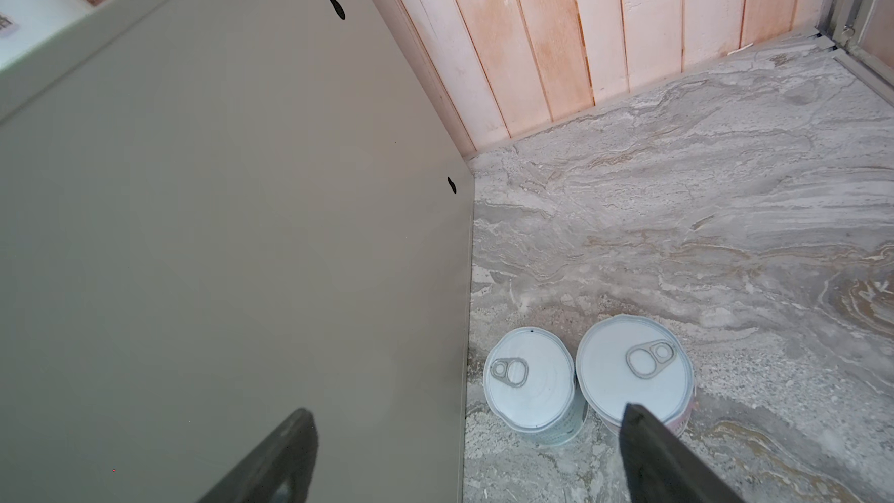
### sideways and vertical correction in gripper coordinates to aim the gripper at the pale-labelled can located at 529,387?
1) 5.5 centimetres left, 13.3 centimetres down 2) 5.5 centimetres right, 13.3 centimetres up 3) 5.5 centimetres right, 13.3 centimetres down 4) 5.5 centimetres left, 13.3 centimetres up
3

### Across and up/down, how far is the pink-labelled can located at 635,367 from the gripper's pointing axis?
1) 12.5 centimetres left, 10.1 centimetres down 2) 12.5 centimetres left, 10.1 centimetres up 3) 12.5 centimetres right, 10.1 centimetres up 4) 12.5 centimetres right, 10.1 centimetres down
4

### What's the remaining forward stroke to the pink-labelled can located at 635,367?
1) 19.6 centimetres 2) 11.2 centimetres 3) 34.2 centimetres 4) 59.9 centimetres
2

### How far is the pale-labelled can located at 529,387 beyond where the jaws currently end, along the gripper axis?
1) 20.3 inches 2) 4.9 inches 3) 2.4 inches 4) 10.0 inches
2

